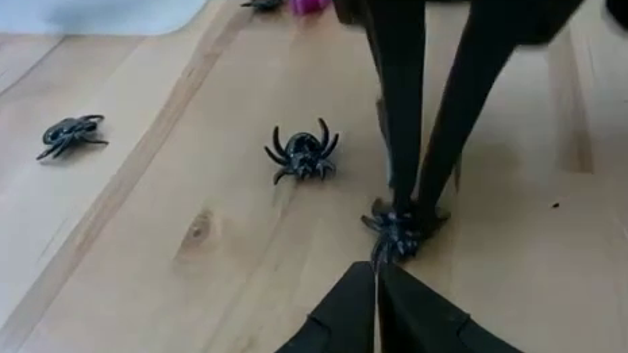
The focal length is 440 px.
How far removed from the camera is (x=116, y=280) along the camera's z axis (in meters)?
0.140

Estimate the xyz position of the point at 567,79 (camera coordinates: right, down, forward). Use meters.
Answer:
(0.103, -0.040, 0.174)

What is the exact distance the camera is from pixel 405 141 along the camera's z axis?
0.118 meters

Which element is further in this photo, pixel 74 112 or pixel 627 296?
pixel 74 112

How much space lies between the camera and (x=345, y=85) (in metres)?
0.194

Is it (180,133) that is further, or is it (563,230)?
(180,133)

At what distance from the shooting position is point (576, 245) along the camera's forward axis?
123 mm

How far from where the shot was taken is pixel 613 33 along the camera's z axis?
0.191 meters

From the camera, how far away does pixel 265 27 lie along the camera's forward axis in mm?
240

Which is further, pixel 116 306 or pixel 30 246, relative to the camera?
pixel 30 246

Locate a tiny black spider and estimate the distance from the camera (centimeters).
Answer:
(399, 233), 13.2 centimeters

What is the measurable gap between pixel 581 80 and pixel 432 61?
61 millimetres

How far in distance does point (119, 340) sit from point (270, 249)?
0.050 meters

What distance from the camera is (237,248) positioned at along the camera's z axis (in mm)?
141

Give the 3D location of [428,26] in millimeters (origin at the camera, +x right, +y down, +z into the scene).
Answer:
(57, -73, 217)

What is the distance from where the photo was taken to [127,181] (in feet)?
0.563

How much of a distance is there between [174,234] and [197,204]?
14 millimetres

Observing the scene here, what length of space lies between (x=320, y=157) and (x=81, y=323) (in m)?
0.093
